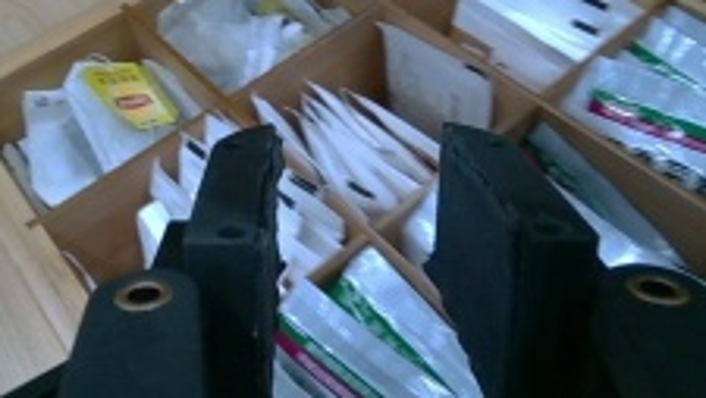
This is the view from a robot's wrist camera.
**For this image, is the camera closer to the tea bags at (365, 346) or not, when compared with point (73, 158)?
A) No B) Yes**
B

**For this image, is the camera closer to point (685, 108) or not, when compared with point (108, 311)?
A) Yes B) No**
B

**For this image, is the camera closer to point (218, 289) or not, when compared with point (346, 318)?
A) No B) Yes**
B

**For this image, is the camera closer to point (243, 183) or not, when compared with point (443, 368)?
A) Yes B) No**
A

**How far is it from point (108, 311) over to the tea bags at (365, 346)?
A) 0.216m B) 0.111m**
B

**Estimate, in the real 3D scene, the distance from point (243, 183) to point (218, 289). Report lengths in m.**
0.018m.

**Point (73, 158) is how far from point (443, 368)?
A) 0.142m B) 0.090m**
A

